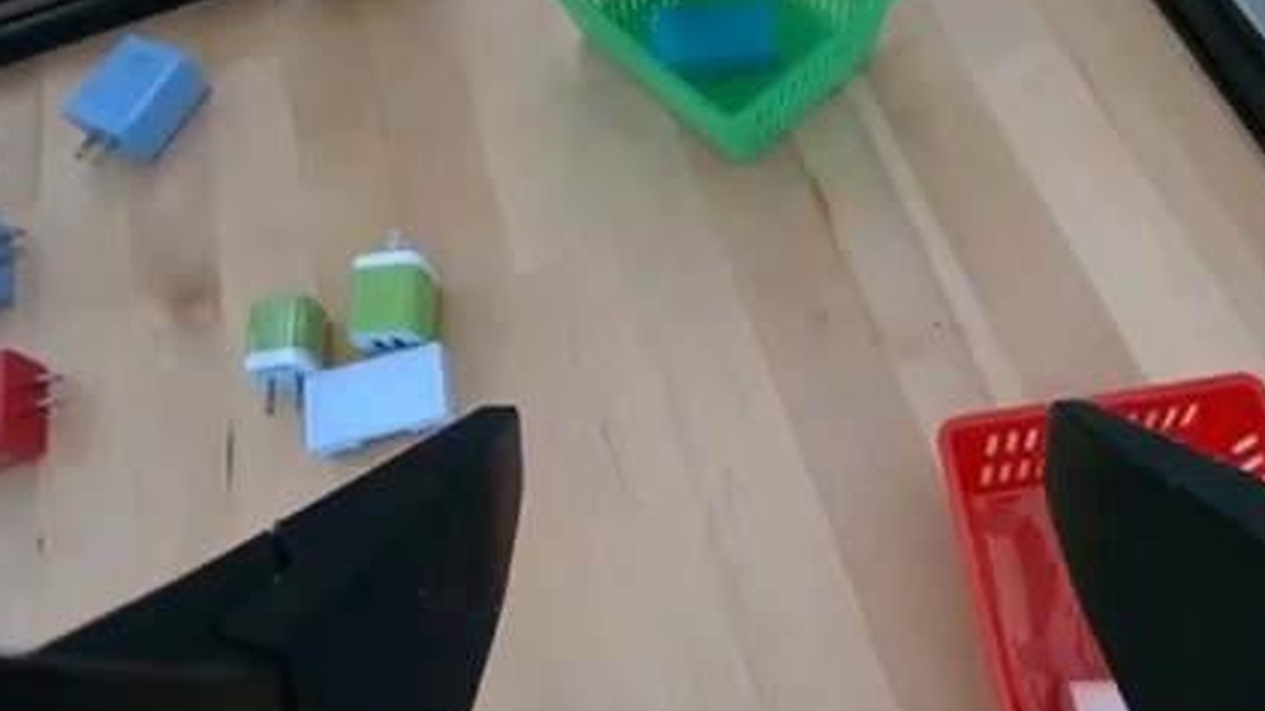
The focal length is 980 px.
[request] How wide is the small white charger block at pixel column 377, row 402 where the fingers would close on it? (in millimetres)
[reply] It measures about 37 millimetres.
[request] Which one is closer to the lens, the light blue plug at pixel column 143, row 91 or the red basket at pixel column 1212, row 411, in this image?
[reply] The red basket, by the look of it.
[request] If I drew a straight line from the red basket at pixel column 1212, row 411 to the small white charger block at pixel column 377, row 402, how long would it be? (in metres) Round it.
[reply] Roughly 0.33 metres in a straight line.
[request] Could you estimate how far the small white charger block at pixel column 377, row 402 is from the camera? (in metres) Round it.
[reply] 0.42 metres, roughly.
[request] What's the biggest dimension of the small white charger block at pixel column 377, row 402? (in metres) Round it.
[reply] It's about 0.06 metres long.
